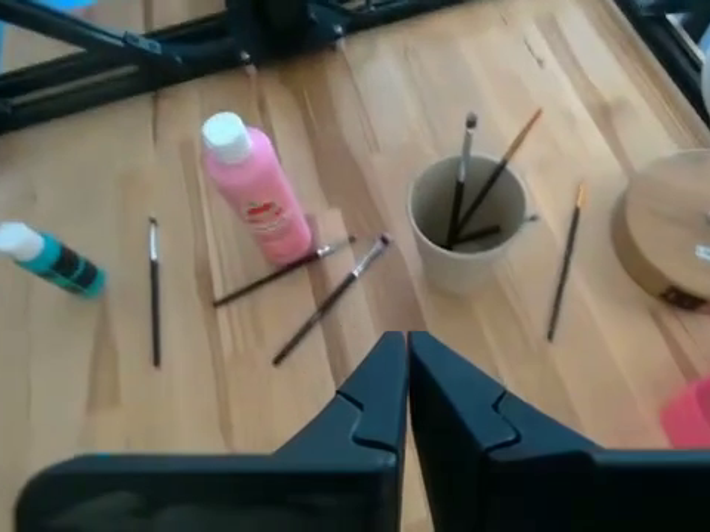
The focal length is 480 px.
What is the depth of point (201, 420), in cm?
39.5
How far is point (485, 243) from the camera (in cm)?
36.6
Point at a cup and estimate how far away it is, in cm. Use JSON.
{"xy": [457, 271], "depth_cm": 34.3}
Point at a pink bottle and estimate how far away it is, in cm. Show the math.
Pixel: (241, 161)
Edge pixels: (227, 200), (283, 172)
Size in the image = √((283 − 227)² + (200 − 172)²) = 63 px
True size ≈ 4.4 cm
Depth = focal length × true size ÷ size in the image = 480 × 4.4 ÷ 63 = 33.5 cm
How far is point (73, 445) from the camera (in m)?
0.40
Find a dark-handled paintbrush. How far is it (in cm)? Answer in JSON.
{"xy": [382, 243], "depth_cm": 44.1}
